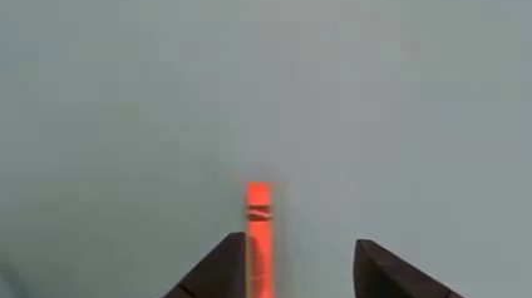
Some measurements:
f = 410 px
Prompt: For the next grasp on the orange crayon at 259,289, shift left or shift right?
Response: Compared with the jaws, the orange crayon at 259,289 is off to the left.

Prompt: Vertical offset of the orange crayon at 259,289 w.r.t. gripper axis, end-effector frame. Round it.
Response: In the wrist camera image, the vertical offset of the orange crayon at 259,289 from the gripper's pointing line is 4 cm down.

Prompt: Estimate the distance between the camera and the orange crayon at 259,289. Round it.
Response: Seen from the camera, the orange crayon at 259,289 lies at a depth of 16 cm.

